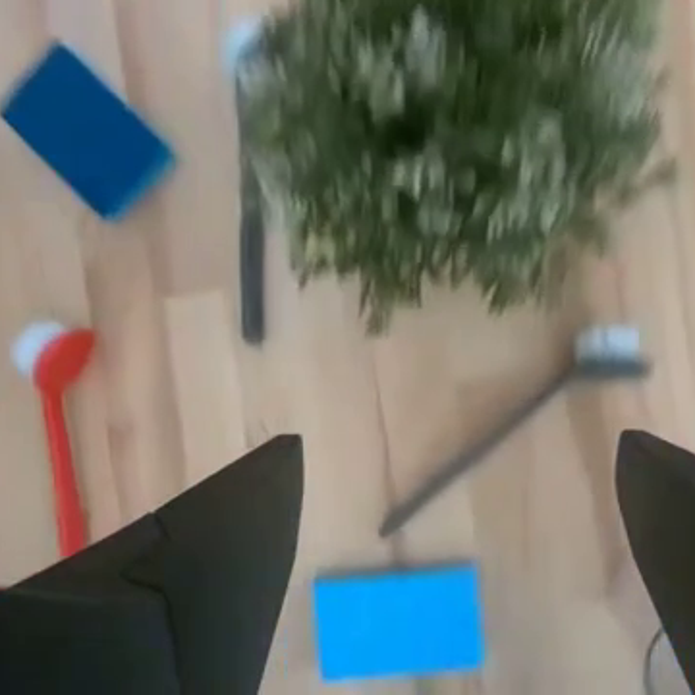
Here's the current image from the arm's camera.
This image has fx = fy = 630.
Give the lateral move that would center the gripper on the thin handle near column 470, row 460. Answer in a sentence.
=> That's 3.0 cm right.
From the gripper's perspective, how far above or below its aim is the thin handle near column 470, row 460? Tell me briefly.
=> Estimate: 15.1 cm down.
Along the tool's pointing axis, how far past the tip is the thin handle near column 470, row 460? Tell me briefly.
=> 25.7 cm or so.
